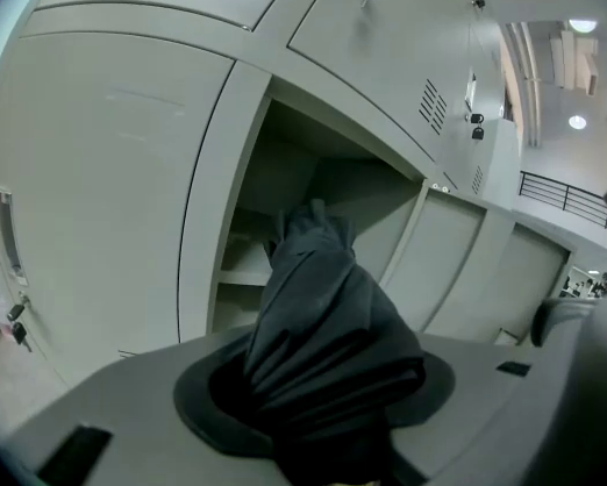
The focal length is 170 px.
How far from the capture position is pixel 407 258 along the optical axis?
250 millimetres

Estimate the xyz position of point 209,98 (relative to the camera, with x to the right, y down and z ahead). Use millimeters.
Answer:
(-69, -102, 95)

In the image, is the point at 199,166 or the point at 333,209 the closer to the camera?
the point at 199,166

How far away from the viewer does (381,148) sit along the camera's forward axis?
0.175 metres

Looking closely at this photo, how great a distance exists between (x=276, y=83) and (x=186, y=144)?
0.086 m

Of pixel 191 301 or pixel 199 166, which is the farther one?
pixel 191 301

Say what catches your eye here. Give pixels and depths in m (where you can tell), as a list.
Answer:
- shelf (243, 274): 0.237 m
- umbrella (329, 323)
- locker (293, 184): 0.548 m

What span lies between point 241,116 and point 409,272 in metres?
0.290

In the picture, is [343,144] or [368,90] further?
[343,144]

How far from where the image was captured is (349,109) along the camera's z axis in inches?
5.32

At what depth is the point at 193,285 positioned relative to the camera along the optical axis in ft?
0.490

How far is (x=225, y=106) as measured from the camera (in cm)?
10.2

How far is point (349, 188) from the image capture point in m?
0.399

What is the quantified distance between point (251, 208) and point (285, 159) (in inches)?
7.26

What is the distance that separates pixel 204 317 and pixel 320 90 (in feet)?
0.807

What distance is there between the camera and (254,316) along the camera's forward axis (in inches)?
17.15

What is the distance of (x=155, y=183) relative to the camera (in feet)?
0.344

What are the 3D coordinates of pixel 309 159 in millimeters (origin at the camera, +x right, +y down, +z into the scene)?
(19, -268, 530)
